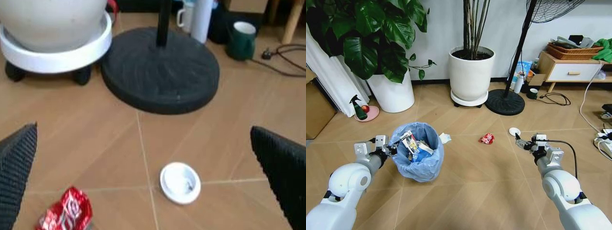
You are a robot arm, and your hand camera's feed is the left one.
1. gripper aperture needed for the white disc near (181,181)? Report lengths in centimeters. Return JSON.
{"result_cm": 9.4}
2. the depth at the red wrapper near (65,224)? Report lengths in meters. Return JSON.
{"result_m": 0.490}
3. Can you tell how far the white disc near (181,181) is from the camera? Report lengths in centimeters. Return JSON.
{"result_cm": 58.6}
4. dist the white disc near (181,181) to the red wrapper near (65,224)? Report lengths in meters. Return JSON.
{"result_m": 0.275}
